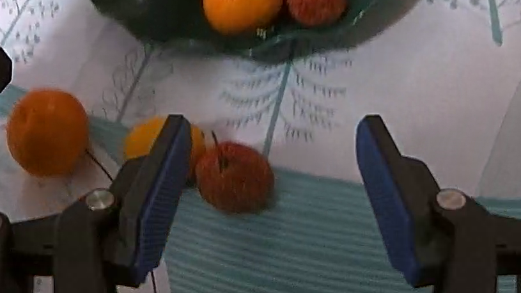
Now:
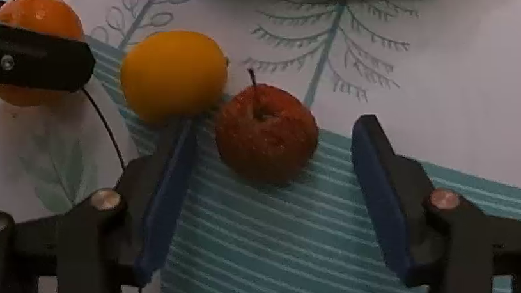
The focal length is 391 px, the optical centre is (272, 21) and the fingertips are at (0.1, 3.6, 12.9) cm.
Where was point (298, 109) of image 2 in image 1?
[254, 157]
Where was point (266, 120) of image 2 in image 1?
[229, 168]
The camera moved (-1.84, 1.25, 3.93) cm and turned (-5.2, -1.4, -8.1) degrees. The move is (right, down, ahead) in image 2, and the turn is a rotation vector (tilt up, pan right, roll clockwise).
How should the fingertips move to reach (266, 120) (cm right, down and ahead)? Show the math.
Same point in image 1: (229, 168)
Lens distortion: too large to triangulate
Depth ≈ 10.9 cm
Right of the camera = (x - centre x) * depth / focal length = (266 - 272) * 10.9 / 391 = -0.2 cm
Down from the camera = (y - centre y) * depth / focal length = (120 - 21) * 10.9 / 391 = 2.8 cm
From the fingertips = (right, down, depth) - fingertips = (-0.2, 2.8, 10.9) - (0.1, 3.6, 12.9) = (-0.3, -0.8, -2.0) cm
Is that point where the fingertips would close? maybe
